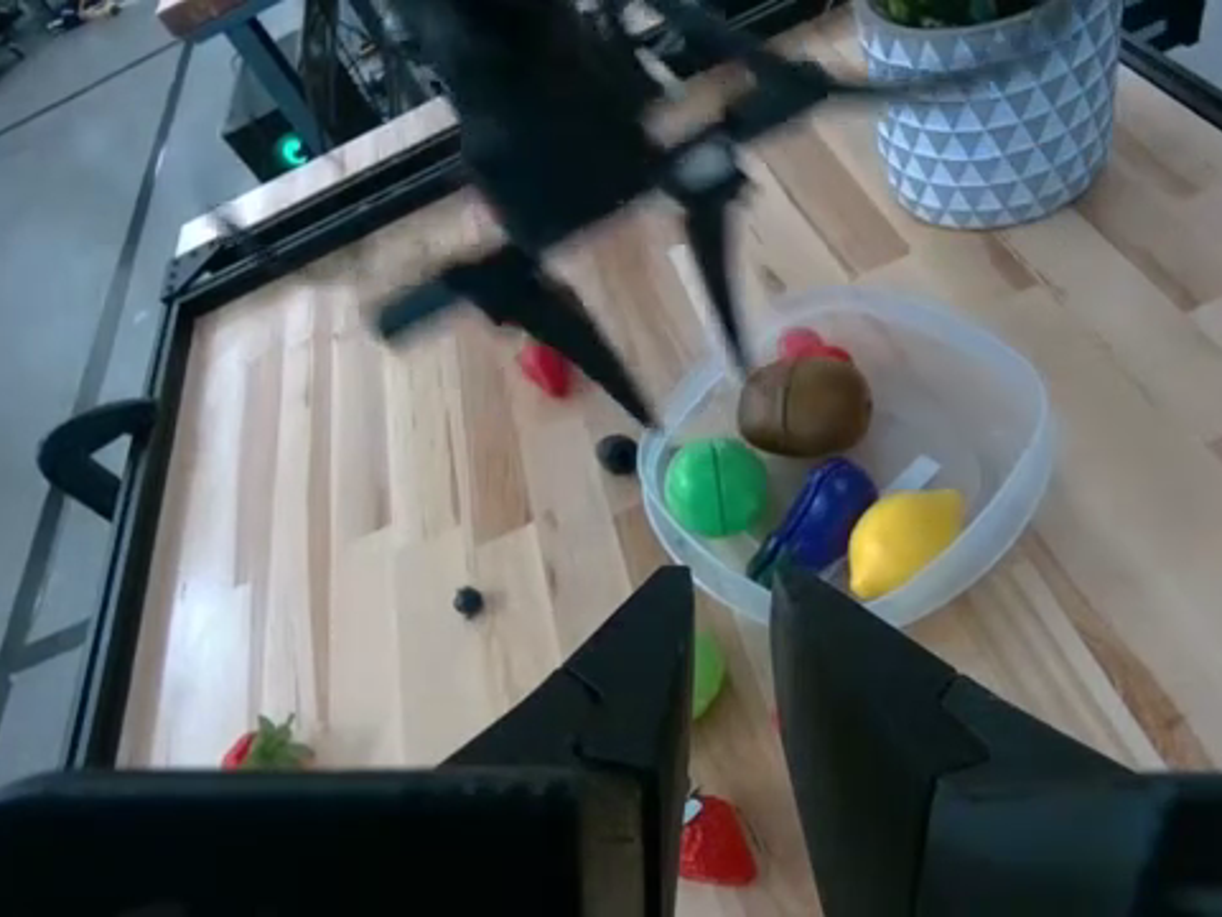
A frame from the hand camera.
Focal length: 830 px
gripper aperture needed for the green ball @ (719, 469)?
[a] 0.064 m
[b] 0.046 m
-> [b]
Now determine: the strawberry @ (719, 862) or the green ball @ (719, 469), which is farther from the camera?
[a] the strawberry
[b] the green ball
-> [b]
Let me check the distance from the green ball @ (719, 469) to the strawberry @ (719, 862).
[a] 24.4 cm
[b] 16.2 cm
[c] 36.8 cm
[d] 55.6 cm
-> [b]
